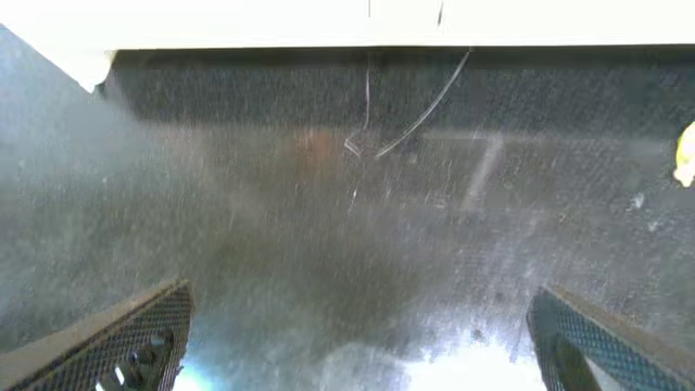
- What's the z-distance of pixel column 370, row 213 from the camera?
- 34.9 centimeters
- What's the camera's distance to pixel column 37, row 25?
- 35.6 centimeters
- Report the point-to-point distance between pixel column 370, row 213 and pixel column 339, row 68.
- 18.5 centimeters
- How far away from the viewer does pixel column 234, row 251 sit?
- 35.4 centimeters
- What depth does the camera see pixel column 339, row 68 at?
- 41.8 centimeters
- Work out how far pixel column 627, row 163 is from the camera's viewpoint.
- 33.2 centimeters
- How far is pixel column 626, row 172 from me, looking through this camera?
- 32.9 centimeters
- How far from the camera would you say pixel column 662, row 140 is?
- 33.5 centimeters
